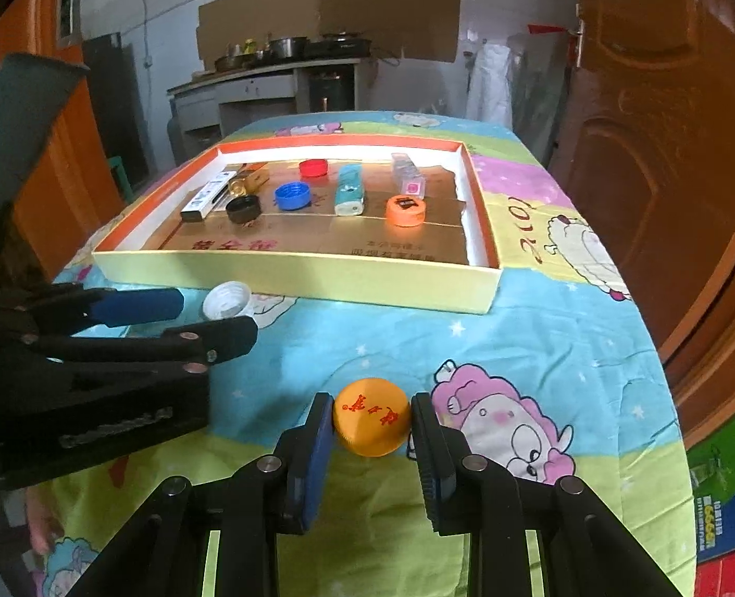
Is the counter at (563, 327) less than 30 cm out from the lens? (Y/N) Y
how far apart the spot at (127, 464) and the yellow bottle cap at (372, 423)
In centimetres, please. 12.7
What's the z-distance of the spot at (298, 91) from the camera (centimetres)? 143.9
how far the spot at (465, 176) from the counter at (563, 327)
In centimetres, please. 17.1
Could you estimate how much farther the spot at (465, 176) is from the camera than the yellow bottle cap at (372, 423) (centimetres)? 16.9
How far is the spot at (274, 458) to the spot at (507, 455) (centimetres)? 9.9
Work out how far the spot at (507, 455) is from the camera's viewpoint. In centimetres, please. 11.7
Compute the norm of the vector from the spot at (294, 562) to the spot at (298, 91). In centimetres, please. 184.5
